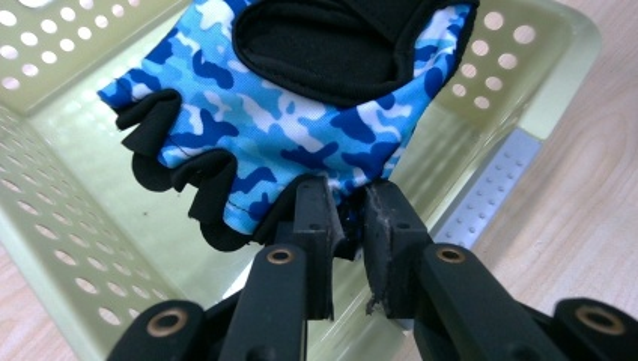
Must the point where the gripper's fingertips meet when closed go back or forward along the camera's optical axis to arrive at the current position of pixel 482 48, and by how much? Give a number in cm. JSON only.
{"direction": "forward", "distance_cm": 5.5}

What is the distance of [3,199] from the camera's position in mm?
121

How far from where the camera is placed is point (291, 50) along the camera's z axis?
0.296 ft

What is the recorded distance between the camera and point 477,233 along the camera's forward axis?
0.097m

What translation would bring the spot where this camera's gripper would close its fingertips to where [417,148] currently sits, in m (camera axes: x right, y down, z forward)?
(0.052, -0.028, 0.089)

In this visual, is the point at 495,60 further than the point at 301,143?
Yes

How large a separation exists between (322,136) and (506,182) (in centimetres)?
6.2

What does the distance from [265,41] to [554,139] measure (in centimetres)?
19.2

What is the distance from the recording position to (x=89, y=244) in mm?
143

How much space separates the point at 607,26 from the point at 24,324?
0.414 metres

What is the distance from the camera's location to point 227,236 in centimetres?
10.0

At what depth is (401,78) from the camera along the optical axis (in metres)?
0.086

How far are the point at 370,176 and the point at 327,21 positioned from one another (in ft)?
0.149

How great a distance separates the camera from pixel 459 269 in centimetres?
6.2

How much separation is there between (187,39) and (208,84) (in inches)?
0.60

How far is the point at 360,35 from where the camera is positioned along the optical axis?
0.304 feet

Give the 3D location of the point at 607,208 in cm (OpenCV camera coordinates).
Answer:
(15.9, 1.5, 17.8)

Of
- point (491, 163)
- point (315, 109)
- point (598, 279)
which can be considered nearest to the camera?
point (315, 109)

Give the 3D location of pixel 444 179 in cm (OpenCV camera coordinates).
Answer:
(7.4, -0.1, 19.3)

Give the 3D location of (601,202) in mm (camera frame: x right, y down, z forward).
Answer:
(157, 12, 180)

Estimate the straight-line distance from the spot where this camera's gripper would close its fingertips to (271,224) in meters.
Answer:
0.032

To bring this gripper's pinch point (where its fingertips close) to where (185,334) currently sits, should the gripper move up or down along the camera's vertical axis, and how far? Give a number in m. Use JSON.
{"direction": "down", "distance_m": 0.017}

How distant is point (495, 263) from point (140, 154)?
0.172 m

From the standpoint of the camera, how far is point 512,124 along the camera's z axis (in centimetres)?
12.3

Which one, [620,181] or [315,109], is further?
[620,181]

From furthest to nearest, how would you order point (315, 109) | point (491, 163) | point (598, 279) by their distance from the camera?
point (598, 279)
point (491, 163)
point (315, 109)
